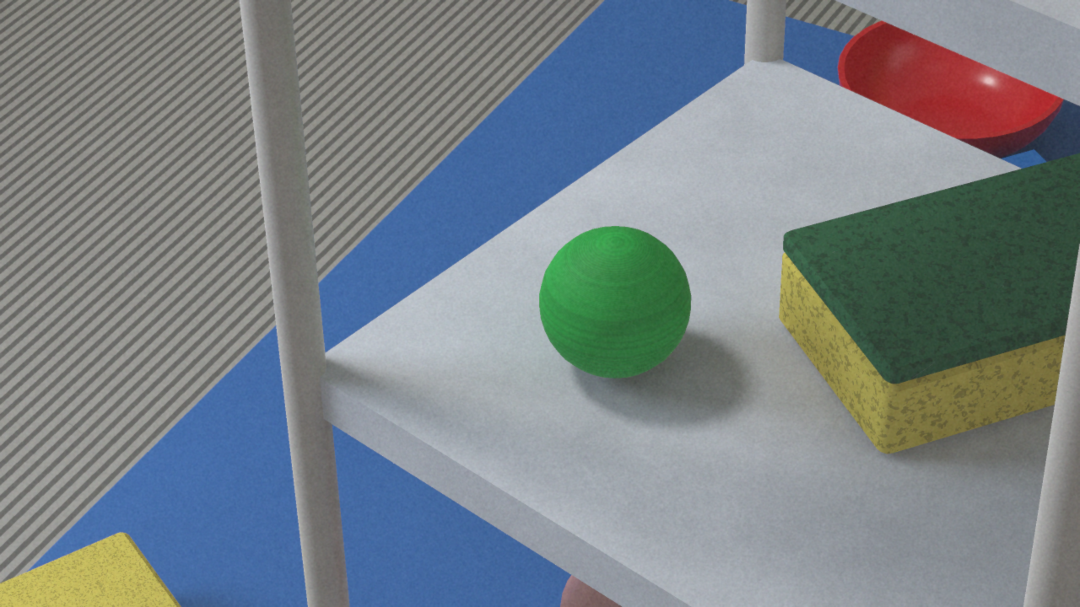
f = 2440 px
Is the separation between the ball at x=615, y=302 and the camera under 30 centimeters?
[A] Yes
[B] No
[B] No
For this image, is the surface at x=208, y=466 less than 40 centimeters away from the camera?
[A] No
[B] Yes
[A] No
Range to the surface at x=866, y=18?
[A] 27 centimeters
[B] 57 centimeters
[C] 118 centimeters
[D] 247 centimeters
[D] 247 centimeters
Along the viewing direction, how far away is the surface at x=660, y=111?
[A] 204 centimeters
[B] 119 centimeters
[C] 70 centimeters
[B] 119 centimeters
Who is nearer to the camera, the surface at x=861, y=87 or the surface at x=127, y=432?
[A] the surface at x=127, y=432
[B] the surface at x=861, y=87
[B] the surface at x=861, y=87
